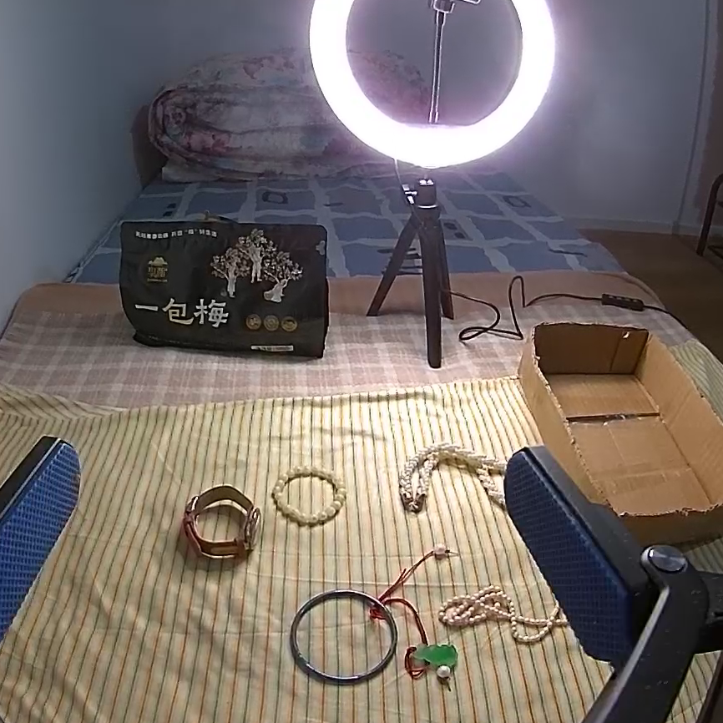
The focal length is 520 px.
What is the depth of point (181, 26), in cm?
147.0
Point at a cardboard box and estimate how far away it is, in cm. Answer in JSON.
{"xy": [611, 399], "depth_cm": 46.8}
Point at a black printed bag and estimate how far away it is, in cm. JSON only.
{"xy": [222, 286], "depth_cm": 56.7}
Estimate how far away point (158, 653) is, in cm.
27.6
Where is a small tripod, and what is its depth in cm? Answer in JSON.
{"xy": [426, 214], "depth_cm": 54.9}
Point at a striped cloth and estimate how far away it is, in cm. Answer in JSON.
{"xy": [143, 674], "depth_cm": 26.0}
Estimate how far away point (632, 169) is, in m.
1.78
